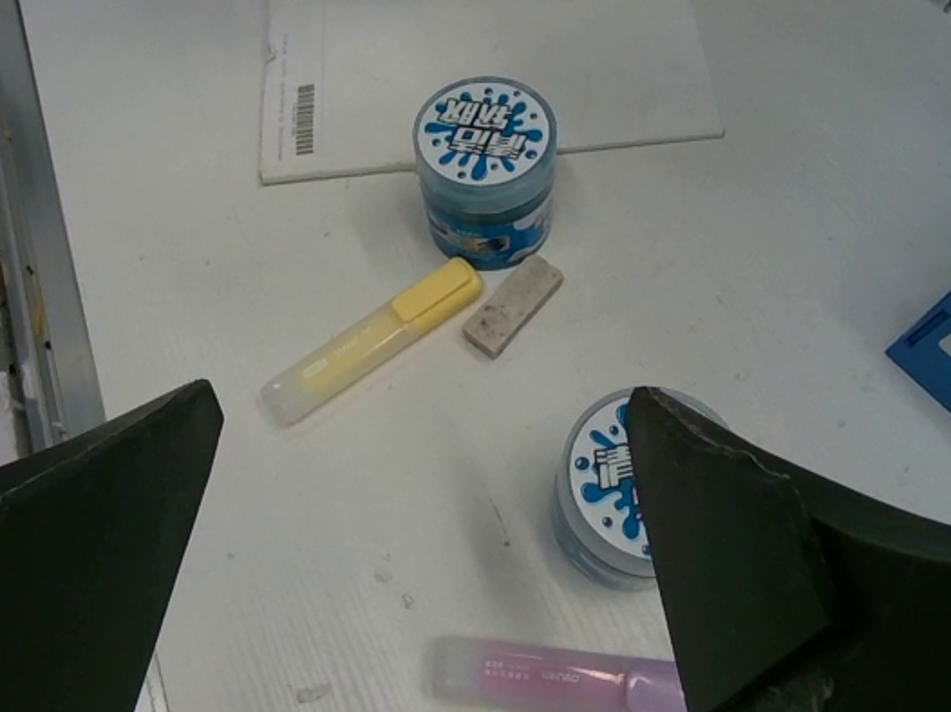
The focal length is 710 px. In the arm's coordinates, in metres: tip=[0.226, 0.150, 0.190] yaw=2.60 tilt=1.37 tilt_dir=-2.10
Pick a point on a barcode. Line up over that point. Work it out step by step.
Barcode: at (302, 118)
Spot straight below the gripper: (459, 551)
Gap right in the image ≈ -0.092 m
Gap up in the image ≈ 0.241 m
Image right, in the arm's axes = (cos(yaw), sin(yaw)) = (cos(2.60), sin(2.60)) = (-0.857, 0.516)
Image up, in the arm's axes = (-sin(yaw), cos(yaw)) = (-0.516, -0.857)
Move = gap right · image right + gap up · image up = -0.092 · (-0.857, 0.516) + 0.241 · (-0.516, -0.857) = (-0.046, -0.254) m
New position = tip + move = (0.226, 0.150) + (-0.046, -0.254) = (0.180, -0.104) m
Length of the move = √((-0.046)² + (-0.254)²) = 0.258 m
Already lined up (within 0.02 m)? 0.258 ≥ 0.02, so no
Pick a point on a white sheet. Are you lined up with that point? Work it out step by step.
White sheet: at (451, 35)
Spot straight below the gripper: (459, 551)
Gap right in the image ≈ -0.006 m
Gap up in the image ≈ 0.299 m
Image right, in the arm's axes = (cos(yaw), sin(yaw)) = (cos(2.60), sin(2.60)) = (-0.857, 0.516)
Image up, in the arm's axes = (-sin(yaw), cos(yaw)) = (-0.516, -0.857)
Move = gap right · image right + gap up · image up = -0.006 · (-0.857, 0.516) + 0.299 · (-0.516, -0.857) = (-0.149, -0.259) m
New position = tip + move = (0.226, 0.150) + (-0.149, -0.259) = (0.077, -0.109) m
Length of the move = √((-0.149)² + (-0.259)²) = 0.299 m
Lined up (within 0.02 m)? 0.299 ≥ 0.02, so no
